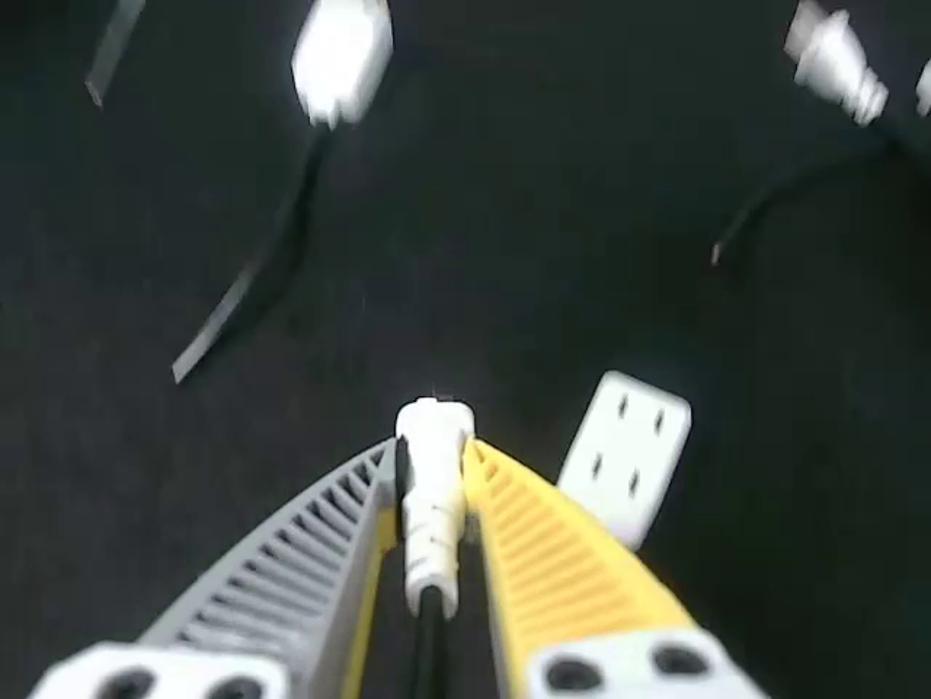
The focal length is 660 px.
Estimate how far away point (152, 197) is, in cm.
26.8
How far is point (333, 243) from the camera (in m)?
0.26
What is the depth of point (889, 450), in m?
0.22
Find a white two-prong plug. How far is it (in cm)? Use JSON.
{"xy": [435, 490], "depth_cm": 11.9}
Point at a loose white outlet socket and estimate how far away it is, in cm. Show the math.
Position in the image: (627, 456)
Endpoints: (573, 438), (671, 479)
Apparent span = sqrt((671 - 573)**2 + (479 - 438)**2) = 106 px
Physical span ~ 3.2 cm
Depth = focal length * physical span / apparent span = 660 * 3.2 / 106 = 19.9 cm
